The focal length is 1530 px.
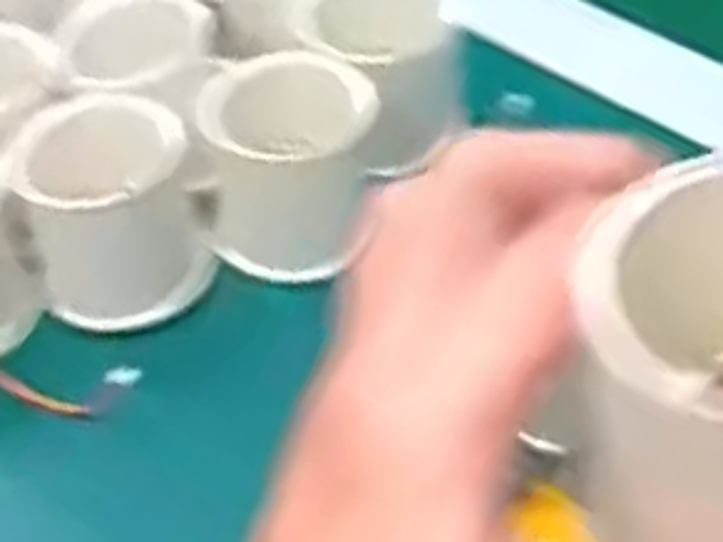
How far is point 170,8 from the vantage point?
49.9 cm

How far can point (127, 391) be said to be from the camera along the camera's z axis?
1.463ft

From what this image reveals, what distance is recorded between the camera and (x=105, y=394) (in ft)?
1.464

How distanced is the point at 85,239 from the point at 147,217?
0.021 meters

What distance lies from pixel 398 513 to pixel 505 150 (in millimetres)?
68

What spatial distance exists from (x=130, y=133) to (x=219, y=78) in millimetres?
33

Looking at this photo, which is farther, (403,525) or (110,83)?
(110,83)

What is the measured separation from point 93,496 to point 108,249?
0.284 feet

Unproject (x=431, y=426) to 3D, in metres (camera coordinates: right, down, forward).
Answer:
(0.010, 0.023, 0.228)

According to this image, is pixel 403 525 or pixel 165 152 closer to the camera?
pixel 403 525

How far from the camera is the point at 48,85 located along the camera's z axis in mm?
485

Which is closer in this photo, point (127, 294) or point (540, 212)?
point (540, 212)

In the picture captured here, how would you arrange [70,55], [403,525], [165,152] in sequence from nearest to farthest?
[403,525]
[165,152]
[70,55]

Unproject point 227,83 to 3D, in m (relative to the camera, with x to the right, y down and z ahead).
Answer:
(-0.041, -0.058, 0.472)

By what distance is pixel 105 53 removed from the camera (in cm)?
49.4

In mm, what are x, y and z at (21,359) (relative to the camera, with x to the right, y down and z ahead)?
(-105, 27, 468)

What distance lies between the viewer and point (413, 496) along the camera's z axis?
22.4 cm

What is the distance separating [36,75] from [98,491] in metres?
0.141

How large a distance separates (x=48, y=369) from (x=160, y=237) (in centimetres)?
5.5

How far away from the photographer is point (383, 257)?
0.850 ft

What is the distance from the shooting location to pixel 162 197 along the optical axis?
483 mm

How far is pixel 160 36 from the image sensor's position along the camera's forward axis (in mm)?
491

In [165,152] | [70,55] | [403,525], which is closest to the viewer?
[403,525]
